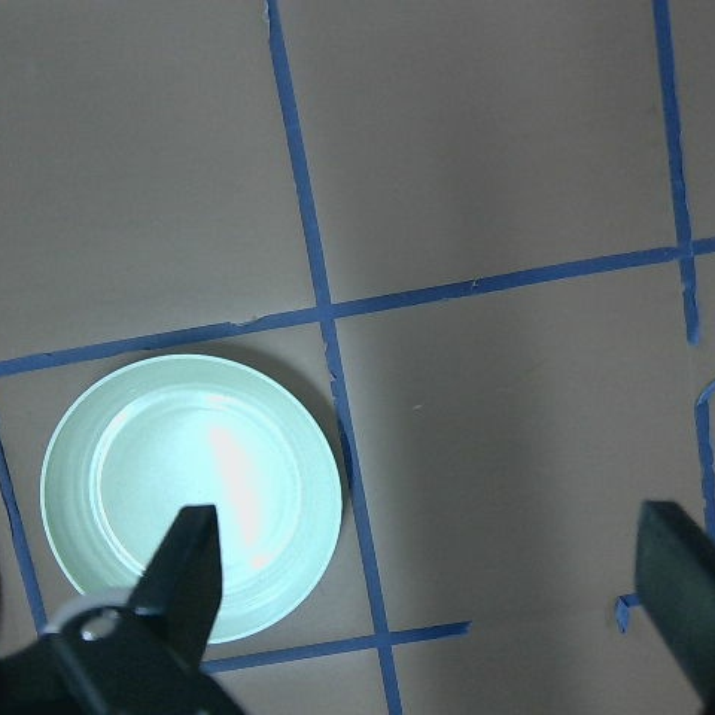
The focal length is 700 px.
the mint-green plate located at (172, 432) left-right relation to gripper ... Left.
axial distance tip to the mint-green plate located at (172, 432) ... 0.297 m.
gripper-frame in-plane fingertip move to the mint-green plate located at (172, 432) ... 0.156 m to the left; 0.077 m down.
